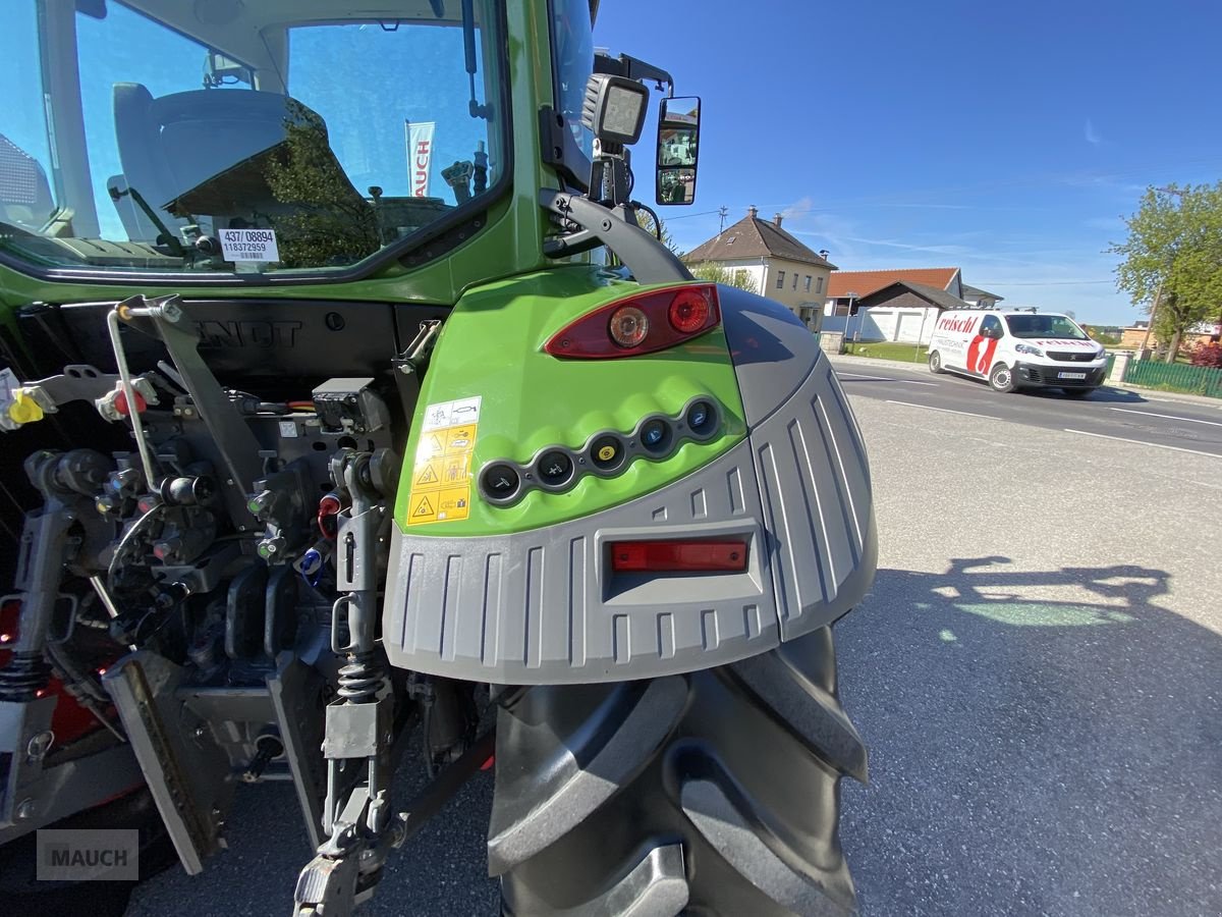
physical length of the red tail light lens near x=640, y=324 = 26.5 cm
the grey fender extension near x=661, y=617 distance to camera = 81.5 cm
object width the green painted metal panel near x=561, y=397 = 45.7 cm
